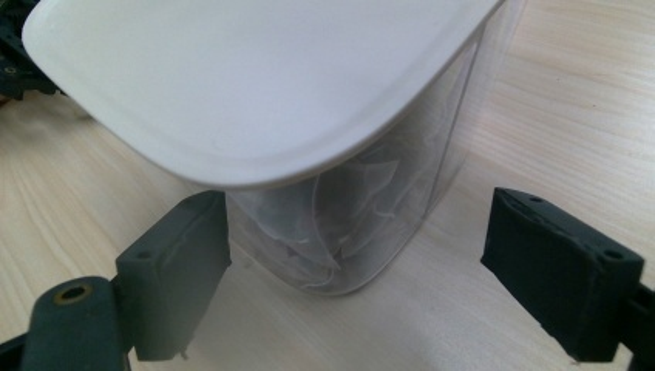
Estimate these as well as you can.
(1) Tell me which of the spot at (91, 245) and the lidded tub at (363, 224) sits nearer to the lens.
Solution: The lidded tub at (363, 224)
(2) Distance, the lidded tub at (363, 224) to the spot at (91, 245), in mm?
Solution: 174 mm
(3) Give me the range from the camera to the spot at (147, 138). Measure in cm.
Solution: 8.4 cm
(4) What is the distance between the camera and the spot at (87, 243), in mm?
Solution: 199 mm
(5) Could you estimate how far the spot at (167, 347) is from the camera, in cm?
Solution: 6.8 cm
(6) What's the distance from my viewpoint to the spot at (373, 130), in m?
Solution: 0.074 m
